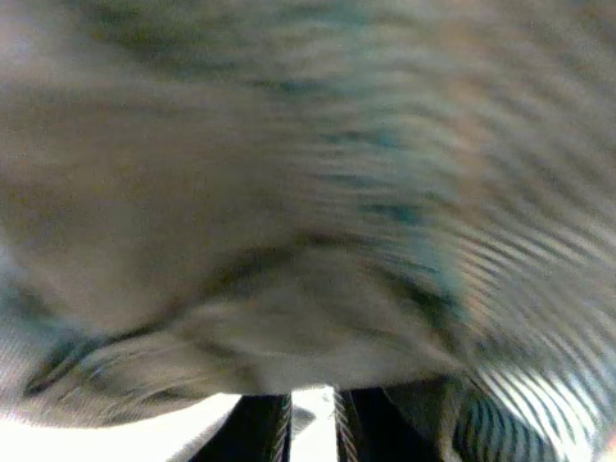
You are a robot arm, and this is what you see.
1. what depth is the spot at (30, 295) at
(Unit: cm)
9.2 cm
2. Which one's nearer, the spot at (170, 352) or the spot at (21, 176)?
the spot at (21, 176)
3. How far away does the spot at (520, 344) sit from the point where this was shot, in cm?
9.4 cm
